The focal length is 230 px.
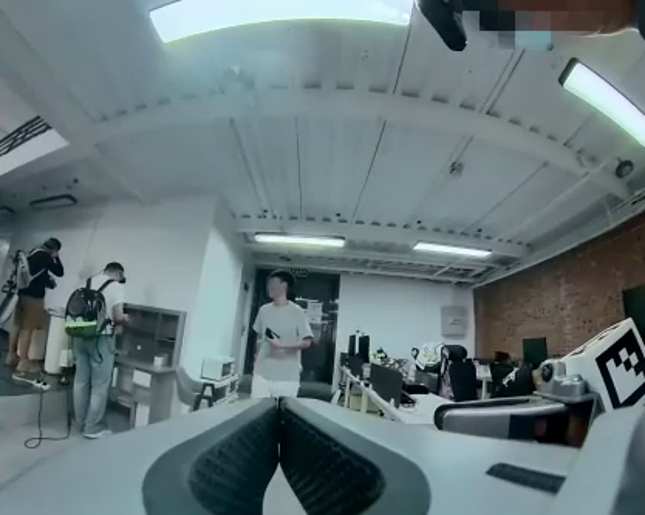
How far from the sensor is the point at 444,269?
4991mm

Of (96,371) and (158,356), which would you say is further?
(158,356)

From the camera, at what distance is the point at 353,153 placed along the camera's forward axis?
2.39 meters

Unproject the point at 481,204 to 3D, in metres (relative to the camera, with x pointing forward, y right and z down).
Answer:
(3.056, 2.212, -0.753)

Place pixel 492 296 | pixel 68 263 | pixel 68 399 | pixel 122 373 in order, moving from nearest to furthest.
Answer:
1. pixel 68 399
2. pixel 122 373
3. pixel 68 263
4. pixel 492 296

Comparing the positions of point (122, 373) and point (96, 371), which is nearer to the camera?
point (96, 371)

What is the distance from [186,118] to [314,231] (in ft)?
7.96

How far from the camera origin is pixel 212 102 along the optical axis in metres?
1.61

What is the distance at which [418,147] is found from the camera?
2259 mm

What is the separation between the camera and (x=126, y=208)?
2.72 metres

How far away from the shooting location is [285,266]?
505.5 cm

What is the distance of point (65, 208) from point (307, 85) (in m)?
4.46

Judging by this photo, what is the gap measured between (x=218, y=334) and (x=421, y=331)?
14.118 feet

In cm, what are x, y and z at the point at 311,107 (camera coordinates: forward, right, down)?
(166.0, -4.7, -114.1)

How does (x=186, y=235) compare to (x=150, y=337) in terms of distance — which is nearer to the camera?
(x=150, y=337)

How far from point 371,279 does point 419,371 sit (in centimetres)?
258.9

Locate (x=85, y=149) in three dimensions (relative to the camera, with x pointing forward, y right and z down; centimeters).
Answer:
(158.0, -233.0, -122.5)

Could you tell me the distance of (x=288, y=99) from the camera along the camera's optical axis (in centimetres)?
165.9

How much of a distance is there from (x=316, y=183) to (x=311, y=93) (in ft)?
4.08

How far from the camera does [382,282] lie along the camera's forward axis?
536.2cm

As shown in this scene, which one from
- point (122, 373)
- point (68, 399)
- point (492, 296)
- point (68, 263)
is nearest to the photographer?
point (68, 399)

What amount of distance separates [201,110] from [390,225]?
301.9 cm

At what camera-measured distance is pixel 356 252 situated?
4.55m
